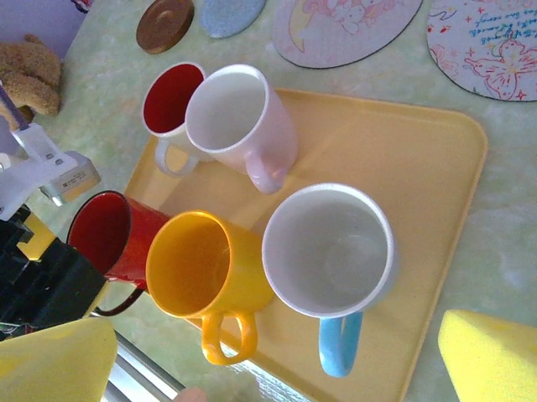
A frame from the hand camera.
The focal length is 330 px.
> The yellow tray at 416,158 would fall on which page of a book spread, left or right, if the image is printed as-is?
(A) left (B) right
B
> Sweeping sideways from the photo's centre, which direction gets you to the edge without ever passing the red cup at 112,230, right or left?
(A) left (B) right
B
